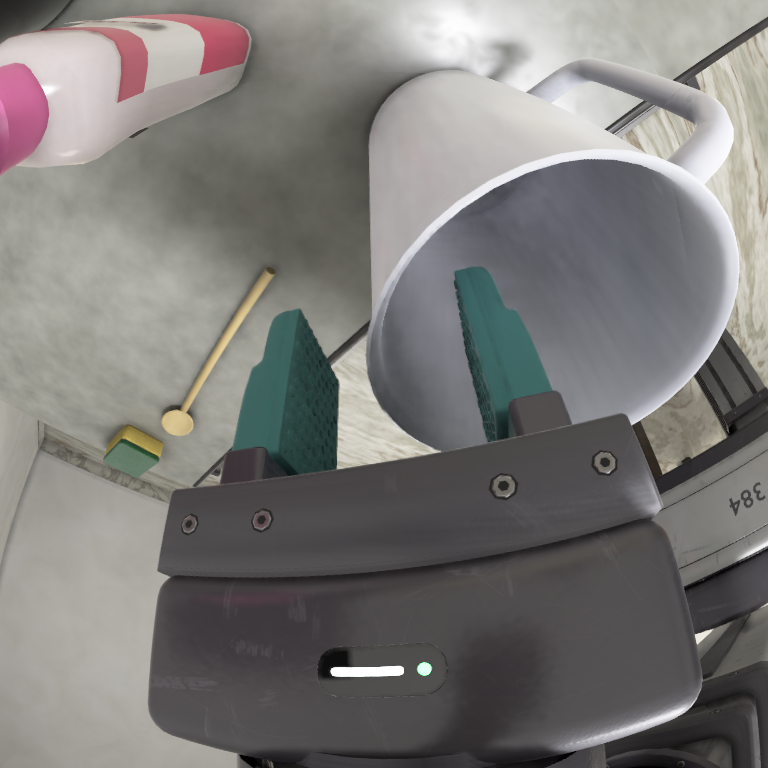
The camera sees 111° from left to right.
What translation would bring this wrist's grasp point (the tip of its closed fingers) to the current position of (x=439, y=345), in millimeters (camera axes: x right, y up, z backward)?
(23, 0, -45)

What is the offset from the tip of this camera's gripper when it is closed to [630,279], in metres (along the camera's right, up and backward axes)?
(0.106, 0.028, -0.016)

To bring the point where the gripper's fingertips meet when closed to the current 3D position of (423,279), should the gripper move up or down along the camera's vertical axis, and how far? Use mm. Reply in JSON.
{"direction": "up", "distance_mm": 39}

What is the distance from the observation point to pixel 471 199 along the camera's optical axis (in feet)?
0.23

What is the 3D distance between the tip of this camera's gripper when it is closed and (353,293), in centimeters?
21.5

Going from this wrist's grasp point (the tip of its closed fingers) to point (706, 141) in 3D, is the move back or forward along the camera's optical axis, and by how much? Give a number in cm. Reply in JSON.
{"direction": "back", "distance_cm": 5.4}

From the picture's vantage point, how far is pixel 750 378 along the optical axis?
0.40 m

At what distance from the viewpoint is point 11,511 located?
4.858 ft

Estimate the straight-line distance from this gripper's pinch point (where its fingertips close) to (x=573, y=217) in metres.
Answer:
0.14

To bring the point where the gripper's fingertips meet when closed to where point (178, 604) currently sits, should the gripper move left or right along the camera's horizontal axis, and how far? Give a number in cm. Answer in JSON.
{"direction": "left", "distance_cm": 4.0}

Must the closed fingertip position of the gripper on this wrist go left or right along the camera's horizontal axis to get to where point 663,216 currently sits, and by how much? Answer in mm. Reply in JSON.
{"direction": "right", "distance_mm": 98}

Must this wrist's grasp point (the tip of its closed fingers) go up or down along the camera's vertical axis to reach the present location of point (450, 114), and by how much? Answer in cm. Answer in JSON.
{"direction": "up", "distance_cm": 7.3}

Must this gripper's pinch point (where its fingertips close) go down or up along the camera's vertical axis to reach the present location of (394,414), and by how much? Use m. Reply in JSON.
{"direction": "down", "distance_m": 0.027}

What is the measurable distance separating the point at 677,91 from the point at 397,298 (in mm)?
146

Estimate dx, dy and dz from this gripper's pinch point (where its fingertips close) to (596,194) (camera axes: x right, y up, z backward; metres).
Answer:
(0.102, 0.076, -0.030)

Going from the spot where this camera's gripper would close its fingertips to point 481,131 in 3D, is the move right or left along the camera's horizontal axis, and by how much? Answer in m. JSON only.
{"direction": "right", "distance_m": 0.024}

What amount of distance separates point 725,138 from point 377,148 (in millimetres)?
147

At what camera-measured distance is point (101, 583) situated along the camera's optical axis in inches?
70.48

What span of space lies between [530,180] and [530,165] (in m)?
0.21

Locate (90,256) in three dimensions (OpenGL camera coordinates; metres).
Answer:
(-0.263, 0.114, -0.275)
